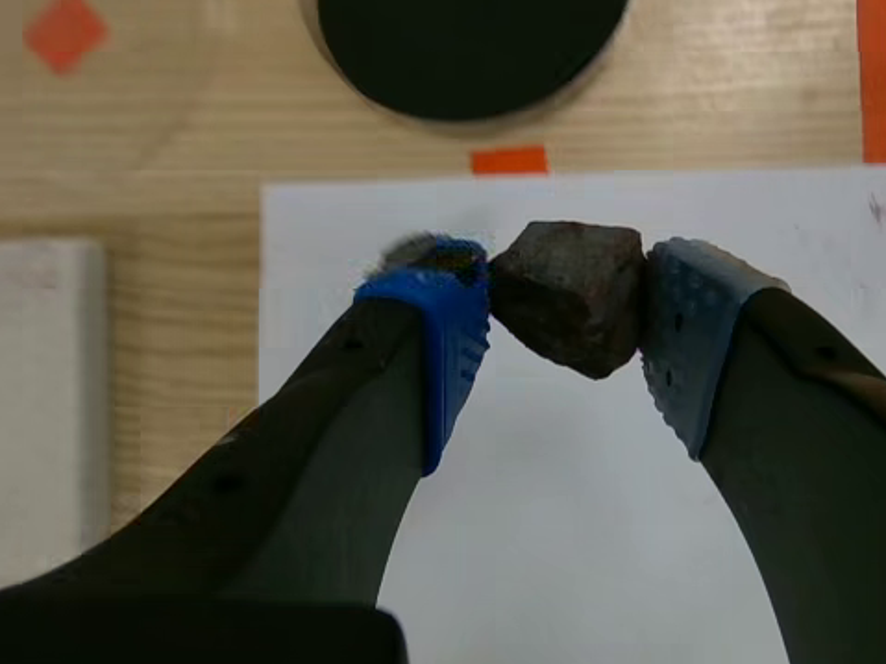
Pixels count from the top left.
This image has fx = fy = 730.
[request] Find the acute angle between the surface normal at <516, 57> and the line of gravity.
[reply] 1°
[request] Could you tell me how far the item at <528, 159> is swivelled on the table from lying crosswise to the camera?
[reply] 1°
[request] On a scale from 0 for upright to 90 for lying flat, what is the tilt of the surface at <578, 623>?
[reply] 89°
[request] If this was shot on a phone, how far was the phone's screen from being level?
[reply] 9°
